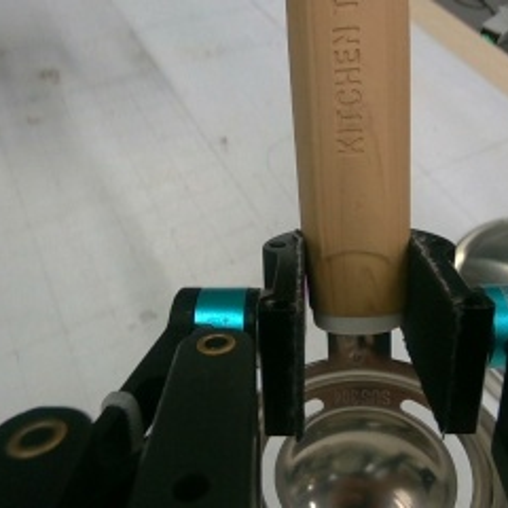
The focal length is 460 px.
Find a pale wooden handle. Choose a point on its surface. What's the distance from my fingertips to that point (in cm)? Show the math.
Where the fingertips would meet: pixel (342, 280), depth ≈ 11.2 cm
Pale wooden handle: pixel (348, 34), depth ≈ 8.5 cm
Ahead = object depth - fingertip depth = 8.5 - 11.2 = -2.7 cm
Right of the fingertips ≈ -0.1 cm
Down from the fingertips ≈ -4.7 cm
Straight-line distance = √(ahead² + right² + down²) = √((-2.7)² + (-0.1)² + (-4.7)²) = 5.4 cm
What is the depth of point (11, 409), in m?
0.212
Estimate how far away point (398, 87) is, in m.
0.087
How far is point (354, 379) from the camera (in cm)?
8.4
